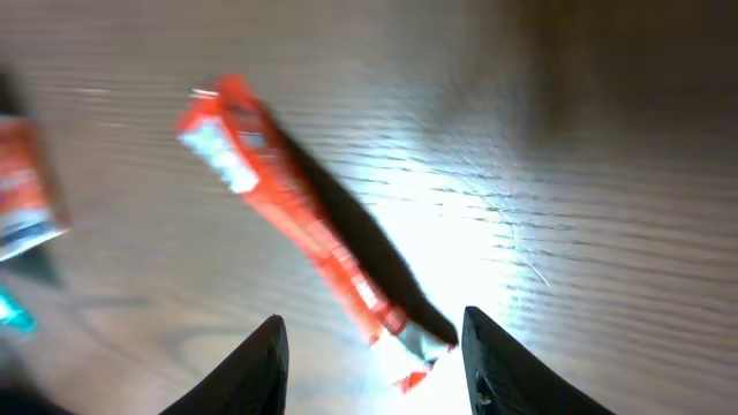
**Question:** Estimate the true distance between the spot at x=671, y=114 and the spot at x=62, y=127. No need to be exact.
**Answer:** 266 millimetres

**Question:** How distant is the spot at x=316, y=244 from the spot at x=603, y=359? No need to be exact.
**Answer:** 120 millimetres

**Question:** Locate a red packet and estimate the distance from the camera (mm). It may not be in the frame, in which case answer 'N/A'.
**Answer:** x=306, y=219, 147 millimetres

